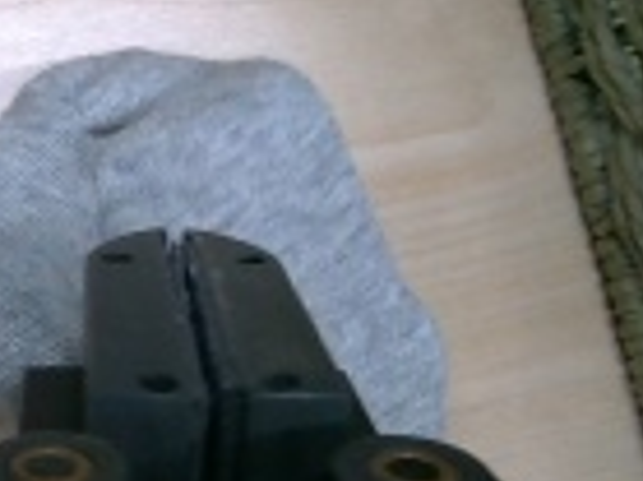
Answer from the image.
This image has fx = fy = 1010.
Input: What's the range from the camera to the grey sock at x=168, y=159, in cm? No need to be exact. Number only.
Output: 14
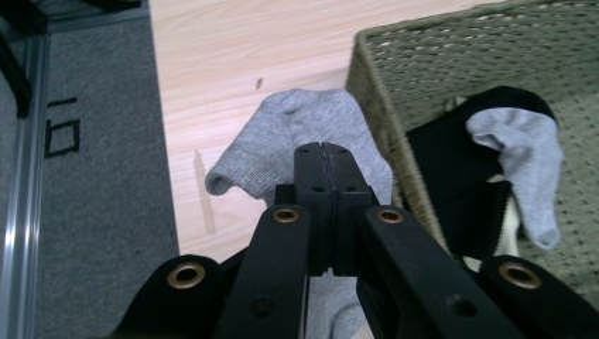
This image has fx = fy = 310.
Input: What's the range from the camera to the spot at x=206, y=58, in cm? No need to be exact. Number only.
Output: 36
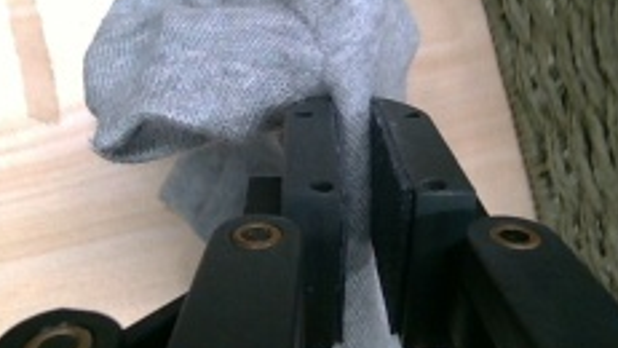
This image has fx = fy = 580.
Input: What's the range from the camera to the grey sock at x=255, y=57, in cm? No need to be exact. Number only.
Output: 11
